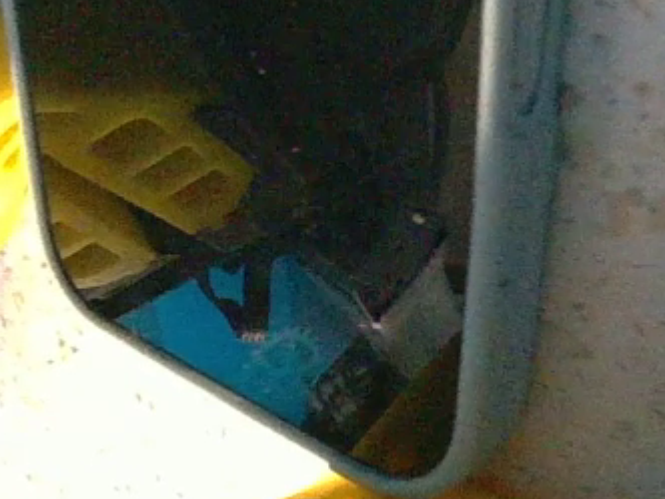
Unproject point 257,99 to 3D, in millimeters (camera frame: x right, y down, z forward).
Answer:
(-7, -15, 77)

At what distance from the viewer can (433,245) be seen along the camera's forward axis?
0.223ft

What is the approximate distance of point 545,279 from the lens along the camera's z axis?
0.07 m

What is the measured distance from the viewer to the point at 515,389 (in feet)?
0.25

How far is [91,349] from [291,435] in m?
0.06

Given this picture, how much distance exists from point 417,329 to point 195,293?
1.20 inches

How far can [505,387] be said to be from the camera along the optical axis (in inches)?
2.84

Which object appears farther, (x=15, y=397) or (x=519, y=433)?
(x=15, y=397)

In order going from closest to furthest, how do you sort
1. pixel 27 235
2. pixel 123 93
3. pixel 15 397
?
pixel 123 93
pixel 27 235
pixel 15 397

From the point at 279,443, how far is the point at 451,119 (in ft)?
0.20

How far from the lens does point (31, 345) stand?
0.15 metres

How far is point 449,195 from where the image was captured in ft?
0.21

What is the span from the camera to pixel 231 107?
0.263 feet

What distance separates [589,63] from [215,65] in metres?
0.04

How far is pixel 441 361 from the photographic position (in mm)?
70

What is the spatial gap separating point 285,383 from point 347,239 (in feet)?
0.06

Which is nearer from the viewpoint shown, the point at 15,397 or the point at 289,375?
the point at 289,375

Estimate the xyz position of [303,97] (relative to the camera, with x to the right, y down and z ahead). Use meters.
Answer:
(-0.003, -0.014, 0.073)

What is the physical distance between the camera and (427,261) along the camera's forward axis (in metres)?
0.07

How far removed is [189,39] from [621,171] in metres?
0.04

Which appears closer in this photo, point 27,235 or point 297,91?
point 297,91

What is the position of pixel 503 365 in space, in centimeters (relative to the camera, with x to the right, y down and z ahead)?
(1.5, 1.0, 6.9)

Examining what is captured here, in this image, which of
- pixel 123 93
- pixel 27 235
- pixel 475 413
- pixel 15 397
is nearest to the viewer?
pixel 475 413
